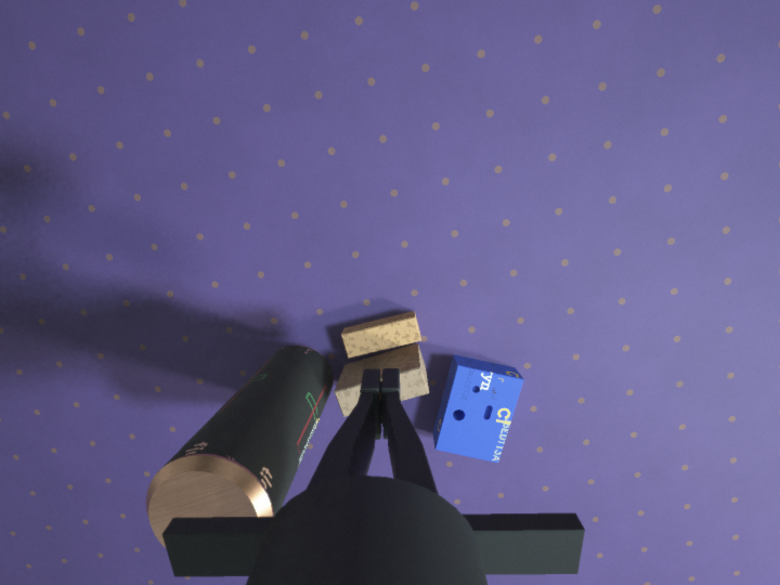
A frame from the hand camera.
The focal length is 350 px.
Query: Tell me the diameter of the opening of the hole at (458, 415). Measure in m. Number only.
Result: 0.009
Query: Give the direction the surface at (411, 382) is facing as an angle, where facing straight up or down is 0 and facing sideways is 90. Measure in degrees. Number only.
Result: 0
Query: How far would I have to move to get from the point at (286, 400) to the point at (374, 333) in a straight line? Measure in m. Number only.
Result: 0.076
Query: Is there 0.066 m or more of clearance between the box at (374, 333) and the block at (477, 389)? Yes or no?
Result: No
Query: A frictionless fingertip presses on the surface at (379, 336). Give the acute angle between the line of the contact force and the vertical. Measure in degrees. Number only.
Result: 0
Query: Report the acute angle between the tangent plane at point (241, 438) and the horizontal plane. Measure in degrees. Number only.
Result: 90
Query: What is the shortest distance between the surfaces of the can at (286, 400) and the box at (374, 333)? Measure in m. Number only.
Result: 0.019
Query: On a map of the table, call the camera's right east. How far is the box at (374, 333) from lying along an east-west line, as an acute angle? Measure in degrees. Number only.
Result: 15
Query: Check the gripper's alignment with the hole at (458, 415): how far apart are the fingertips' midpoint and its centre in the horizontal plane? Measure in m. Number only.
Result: 0.073
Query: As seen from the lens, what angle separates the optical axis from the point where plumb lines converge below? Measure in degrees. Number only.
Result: 12
